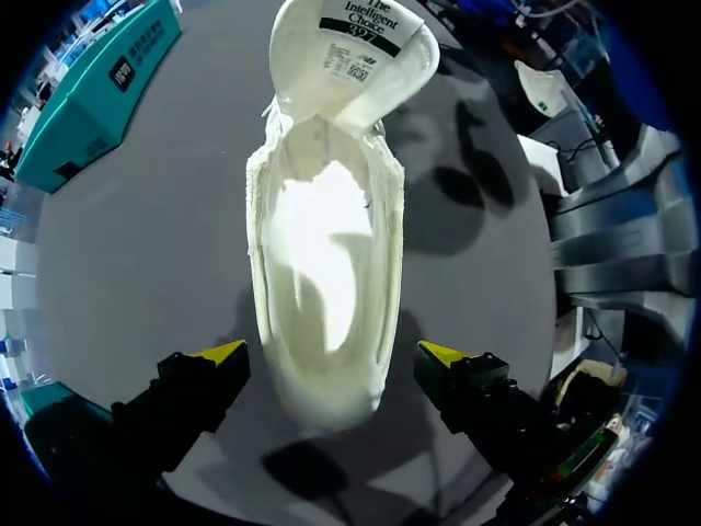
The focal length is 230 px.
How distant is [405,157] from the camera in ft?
0.720

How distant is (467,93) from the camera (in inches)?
9.70

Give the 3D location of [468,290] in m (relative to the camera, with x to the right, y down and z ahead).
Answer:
(0.127, 0.029, 0.211)

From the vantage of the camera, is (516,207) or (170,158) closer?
(170,158)

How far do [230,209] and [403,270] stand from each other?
6.70 inches

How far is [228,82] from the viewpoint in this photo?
211 mm

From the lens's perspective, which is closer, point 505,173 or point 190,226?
point 190,226

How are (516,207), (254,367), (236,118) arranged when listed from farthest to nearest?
1. (516,207)
2. (236,118)
3. (254,367)

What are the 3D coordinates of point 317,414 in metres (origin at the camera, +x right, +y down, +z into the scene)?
(-0.025, 0.144, 0.184)

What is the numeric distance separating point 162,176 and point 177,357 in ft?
0.761

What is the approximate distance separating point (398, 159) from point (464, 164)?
86 mm

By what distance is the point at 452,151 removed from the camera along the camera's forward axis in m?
0.227

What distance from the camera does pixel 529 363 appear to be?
212mm

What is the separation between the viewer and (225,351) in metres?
0.084

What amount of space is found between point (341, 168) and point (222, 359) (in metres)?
0.181

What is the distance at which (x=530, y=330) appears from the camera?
216 millimetres

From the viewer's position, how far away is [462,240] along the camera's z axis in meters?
0.216

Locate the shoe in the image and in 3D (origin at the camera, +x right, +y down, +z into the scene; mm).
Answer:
(323, 219), at (-17, -37, 198)
